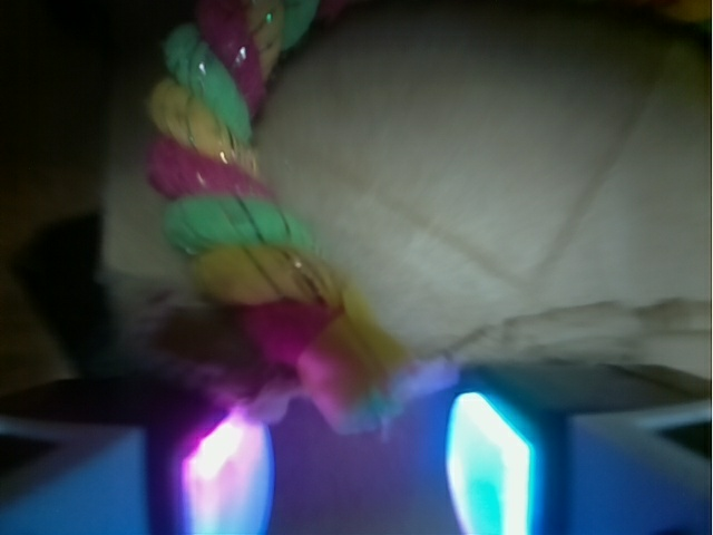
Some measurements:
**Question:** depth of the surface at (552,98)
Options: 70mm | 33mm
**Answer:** 70mm

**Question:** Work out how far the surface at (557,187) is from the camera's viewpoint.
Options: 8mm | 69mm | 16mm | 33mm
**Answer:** 69mm

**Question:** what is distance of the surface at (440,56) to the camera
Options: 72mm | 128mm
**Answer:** 72mm

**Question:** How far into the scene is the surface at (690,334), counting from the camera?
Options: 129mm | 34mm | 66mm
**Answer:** 66mm

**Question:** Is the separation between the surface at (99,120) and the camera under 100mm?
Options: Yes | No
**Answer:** Yes

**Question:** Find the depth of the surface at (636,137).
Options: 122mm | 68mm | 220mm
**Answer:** 68mm

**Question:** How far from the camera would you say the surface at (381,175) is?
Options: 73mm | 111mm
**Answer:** 73mm

